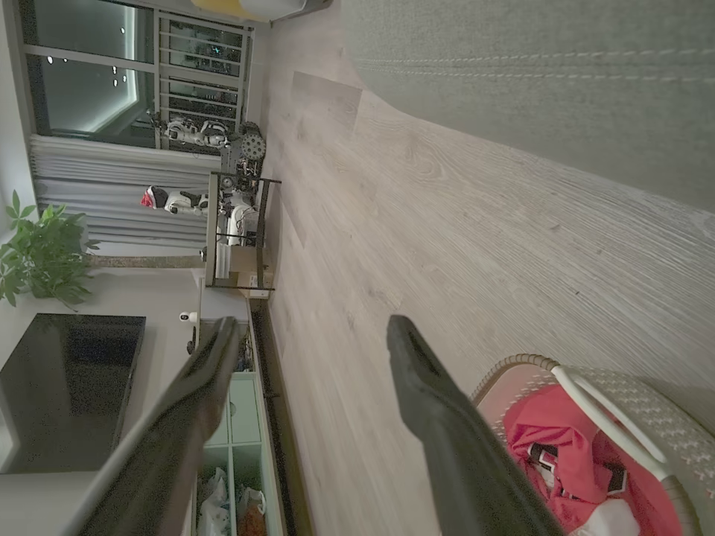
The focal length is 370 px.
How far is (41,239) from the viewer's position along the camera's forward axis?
3046mm

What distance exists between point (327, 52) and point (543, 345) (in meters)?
1.52

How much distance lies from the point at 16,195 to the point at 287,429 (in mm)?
3391

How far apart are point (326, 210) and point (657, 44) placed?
1.40m

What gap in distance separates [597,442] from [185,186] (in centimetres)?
390.4

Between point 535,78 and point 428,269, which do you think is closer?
point 535,78

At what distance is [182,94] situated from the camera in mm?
3430

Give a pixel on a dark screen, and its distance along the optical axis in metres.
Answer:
[49, 391], 2.005 metres

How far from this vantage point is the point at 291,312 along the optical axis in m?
2.01

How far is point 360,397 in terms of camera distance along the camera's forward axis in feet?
3.78

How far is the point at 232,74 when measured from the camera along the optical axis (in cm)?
347.5

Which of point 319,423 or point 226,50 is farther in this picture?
point 226,50

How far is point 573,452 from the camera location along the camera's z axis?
0.39 metres

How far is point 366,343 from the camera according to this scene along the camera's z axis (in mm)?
1132

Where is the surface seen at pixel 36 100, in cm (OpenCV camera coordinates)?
(-296.7, -156.3, 305.8)

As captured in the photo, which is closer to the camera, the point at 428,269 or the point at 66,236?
the point at 428,269

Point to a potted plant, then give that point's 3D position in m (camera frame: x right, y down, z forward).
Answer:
(45,257), at (-2.795, -0.095, 2.994)

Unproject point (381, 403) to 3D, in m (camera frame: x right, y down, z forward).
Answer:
(0.063, 0.368, 1.027)

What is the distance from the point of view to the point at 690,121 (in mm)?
164
